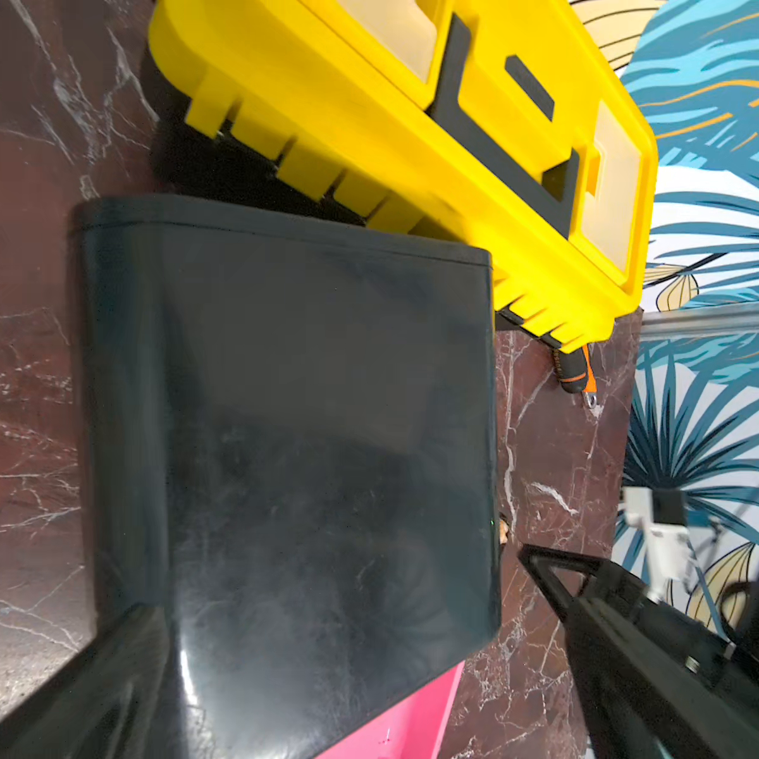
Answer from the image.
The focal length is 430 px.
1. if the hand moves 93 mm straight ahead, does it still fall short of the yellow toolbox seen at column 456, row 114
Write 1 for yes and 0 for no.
1
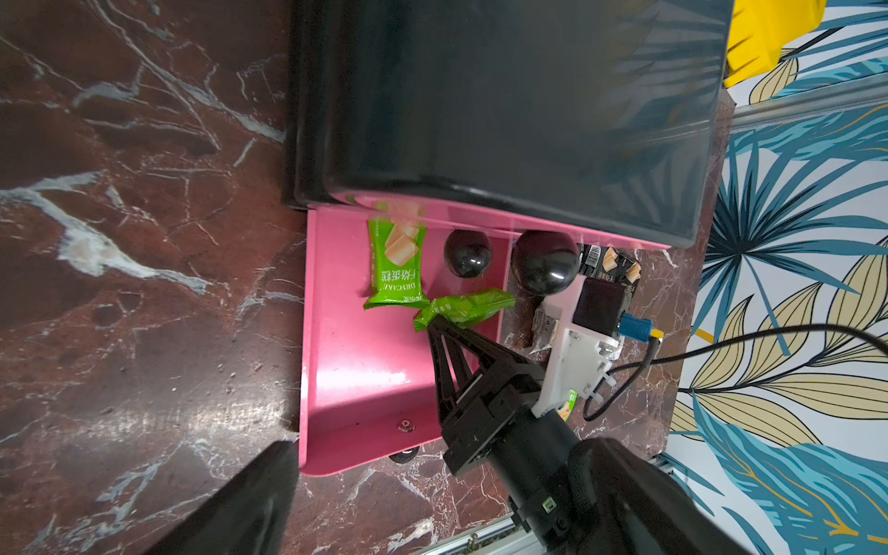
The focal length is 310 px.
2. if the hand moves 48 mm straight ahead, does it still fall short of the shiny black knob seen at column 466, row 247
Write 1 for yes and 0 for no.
1
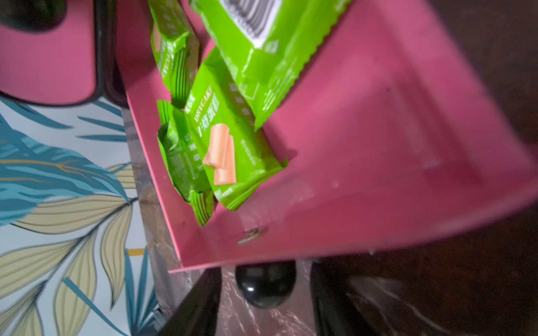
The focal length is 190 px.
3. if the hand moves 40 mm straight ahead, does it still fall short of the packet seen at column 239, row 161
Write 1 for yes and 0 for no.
0
